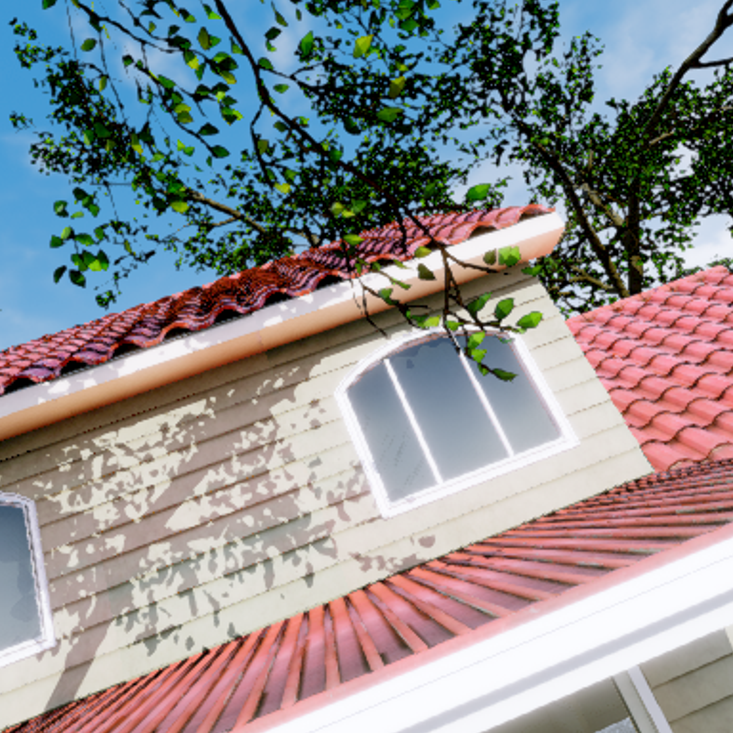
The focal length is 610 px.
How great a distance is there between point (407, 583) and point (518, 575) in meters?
1.59

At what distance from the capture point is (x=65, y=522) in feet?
18.2

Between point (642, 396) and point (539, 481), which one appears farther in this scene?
point (642, 396)

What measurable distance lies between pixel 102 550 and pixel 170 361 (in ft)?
5.94

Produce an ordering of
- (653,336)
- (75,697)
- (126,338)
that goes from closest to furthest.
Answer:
(75,697) < (126,338) < (653,336)

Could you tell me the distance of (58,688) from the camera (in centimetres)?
502

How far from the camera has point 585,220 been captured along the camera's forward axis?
1589 cm

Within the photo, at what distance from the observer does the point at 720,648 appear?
17.5 ft

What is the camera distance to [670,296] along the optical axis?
10.8 meters

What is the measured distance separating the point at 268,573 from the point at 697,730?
361 centimetres

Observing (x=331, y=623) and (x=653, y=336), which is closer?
(x=331, y=623)

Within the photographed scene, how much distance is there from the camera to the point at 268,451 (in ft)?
19.2

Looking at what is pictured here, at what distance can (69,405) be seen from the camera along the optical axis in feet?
18.7

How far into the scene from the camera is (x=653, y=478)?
18.0 feet

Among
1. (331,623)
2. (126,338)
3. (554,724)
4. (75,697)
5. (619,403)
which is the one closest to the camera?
(331,623)

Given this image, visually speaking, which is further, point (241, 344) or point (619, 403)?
point (619, 403)

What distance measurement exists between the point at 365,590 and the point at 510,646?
2.97m

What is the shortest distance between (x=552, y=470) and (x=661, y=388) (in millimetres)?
3192

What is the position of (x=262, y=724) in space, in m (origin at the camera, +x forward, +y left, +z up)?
(2.21, 0.38, -1.27)

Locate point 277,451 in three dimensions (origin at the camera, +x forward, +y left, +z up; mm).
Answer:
(5851, 870, -805)

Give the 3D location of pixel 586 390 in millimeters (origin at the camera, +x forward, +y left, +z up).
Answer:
(6184, -2140, -220)

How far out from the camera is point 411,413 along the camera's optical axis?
6.07m

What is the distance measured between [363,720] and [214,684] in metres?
1.56
